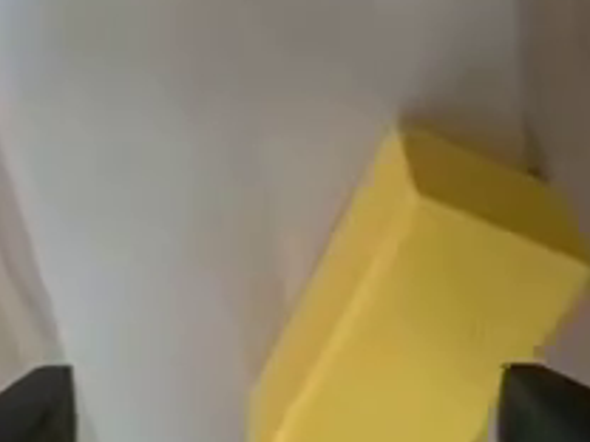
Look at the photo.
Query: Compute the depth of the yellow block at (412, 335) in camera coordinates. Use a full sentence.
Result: The yellow block at (412, 335) has a depth from the camera of 13.4 cm.
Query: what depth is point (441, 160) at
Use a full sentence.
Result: In this image, the depth of point (441, 160) is roughly 14.1 cm.
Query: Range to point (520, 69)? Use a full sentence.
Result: The distance from the camera to point (520, 69) is 14.8 cm.
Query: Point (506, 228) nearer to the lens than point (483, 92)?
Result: Yes.
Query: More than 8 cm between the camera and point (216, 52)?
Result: Yes.
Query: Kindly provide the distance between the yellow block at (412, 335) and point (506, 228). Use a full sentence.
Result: The yellow block at (412, 335) and point (506, 228) are 2.0 cm apart.
